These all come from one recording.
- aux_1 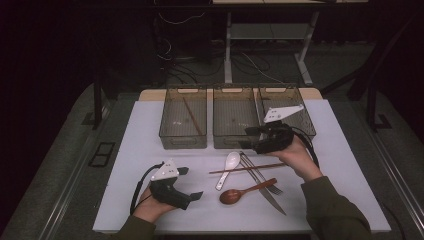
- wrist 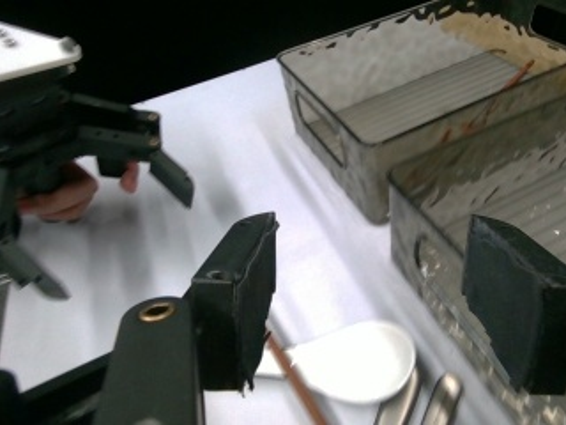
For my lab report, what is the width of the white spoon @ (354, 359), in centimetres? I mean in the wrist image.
4.2
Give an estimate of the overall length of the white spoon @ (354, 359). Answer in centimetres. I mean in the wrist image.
6.0
